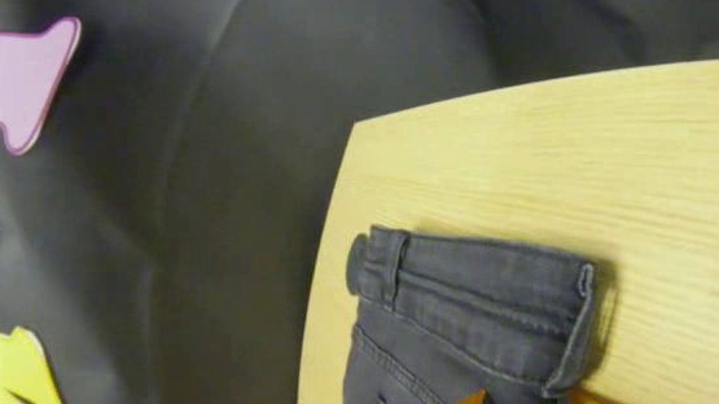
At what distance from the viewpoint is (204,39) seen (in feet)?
1.43

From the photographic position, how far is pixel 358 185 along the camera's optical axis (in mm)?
389

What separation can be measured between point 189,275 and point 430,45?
40.7cm

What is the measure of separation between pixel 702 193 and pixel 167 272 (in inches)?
18.75

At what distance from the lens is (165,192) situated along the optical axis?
43.2 cm

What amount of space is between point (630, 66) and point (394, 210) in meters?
0.60

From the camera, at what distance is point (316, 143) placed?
1.614 ft

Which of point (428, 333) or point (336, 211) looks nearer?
point (428, 333)

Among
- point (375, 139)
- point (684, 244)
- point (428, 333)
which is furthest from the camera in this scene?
point (375, 139)

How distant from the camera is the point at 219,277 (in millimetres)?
458

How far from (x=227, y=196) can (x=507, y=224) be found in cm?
36.3

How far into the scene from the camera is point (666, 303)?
3.50 inches

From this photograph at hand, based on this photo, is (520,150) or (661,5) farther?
(661,5)

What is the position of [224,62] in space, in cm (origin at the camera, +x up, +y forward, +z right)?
(17.7, 44.9, -17.0)

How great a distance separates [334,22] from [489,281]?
43.0cm

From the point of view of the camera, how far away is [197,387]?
1.452 ft

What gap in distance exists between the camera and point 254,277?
1.558 ft

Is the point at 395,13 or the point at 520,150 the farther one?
the point at 395,13

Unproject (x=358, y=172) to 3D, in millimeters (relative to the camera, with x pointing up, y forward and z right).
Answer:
(31, 404, -2)

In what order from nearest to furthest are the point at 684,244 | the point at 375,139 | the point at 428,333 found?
the point at 684,244
the point at 428,333
the point at 375,139

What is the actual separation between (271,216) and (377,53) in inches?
9.64

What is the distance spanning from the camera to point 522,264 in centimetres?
13.0

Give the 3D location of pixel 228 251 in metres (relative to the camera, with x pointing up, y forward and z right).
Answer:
(-0.059, 0.462, -0.153)
